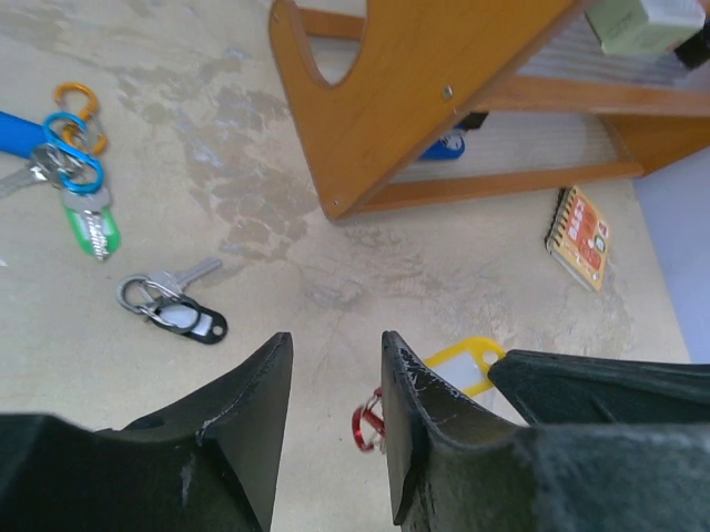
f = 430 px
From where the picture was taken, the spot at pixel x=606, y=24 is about three hundred eight millimetres away.
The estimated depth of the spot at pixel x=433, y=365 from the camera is one hundred eighty millimetres.
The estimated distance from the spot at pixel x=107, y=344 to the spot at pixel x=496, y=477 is two hundred sixty-one millimetres.
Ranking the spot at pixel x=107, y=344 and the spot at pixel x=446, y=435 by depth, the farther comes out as the spot at pixel x=107, y=344.
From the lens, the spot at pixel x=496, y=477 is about forty-two millimetres away.
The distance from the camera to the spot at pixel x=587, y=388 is one hundred fifty-one millimetres.
